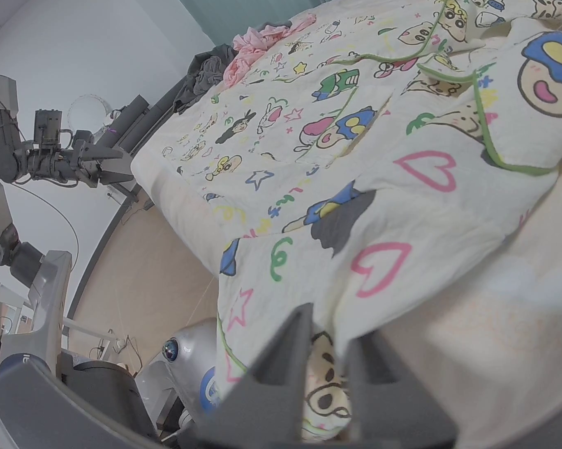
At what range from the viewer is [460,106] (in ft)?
0.209

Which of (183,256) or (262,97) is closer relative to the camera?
(262,97)

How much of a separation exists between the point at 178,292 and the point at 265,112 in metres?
0.944

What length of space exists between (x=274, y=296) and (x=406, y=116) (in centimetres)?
12.4

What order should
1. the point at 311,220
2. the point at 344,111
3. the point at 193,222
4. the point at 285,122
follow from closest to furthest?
the point at 311,220 → the point at 344,111 → the point at 285,122 → the point at 193,222

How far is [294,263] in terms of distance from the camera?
0.357 feet

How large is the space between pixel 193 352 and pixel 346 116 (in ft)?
1.389

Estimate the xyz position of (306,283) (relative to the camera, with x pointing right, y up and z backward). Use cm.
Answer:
(1.2, -3.1, -11.0)

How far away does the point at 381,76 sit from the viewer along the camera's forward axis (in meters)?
0.146

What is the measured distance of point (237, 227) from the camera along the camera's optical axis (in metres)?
0.143

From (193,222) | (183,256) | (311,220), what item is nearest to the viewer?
(311,220)

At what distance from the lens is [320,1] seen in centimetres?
105.9

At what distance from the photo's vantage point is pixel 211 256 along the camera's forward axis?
184mm

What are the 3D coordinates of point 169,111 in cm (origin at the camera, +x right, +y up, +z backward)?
(-131.9, 122.9, -212.8)

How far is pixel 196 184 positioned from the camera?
247 mm

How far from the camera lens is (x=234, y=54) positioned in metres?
0.714

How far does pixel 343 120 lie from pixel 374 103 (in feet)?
0.093

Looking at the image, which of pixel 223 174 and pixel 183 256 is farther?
pixel 183 256

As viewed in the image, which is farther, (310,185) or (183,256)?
(183,256)

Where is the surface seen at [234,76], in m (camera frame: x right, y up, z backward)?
(-0.151, 0.421, -0.530)

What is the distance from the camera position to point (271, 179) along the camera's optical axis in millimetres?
157

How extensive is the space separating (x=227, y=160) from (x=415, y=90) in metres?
0.194

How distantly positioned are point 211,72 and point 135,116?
6.284 ft
